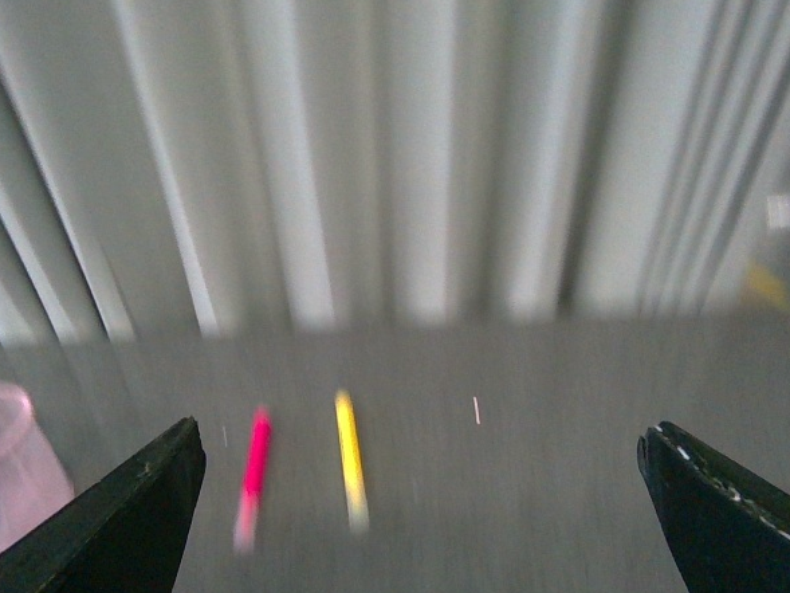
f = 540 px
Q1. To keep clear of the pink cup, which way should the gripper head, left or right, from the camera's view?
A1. Right.

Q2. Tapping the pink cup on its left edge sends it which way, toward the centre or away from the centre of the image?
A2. Toward the centre.

